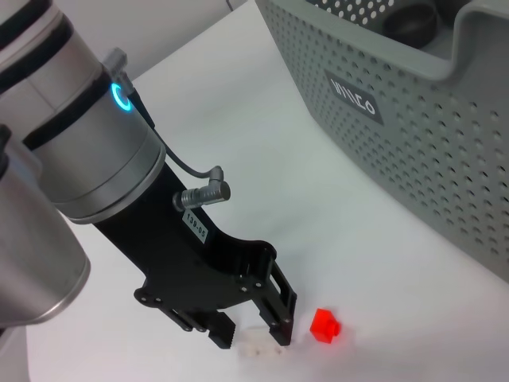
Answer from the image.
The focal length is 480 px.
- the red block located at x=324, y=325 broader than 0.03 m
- No
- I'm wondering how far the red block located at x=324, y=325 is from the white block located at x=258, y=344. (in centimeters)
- Best guess: 5.2 cm.
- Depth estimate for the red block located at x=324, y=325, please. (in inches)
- That's 11.7 in.
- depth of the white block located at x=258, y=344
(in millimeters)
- Its depth is about 323 mm.
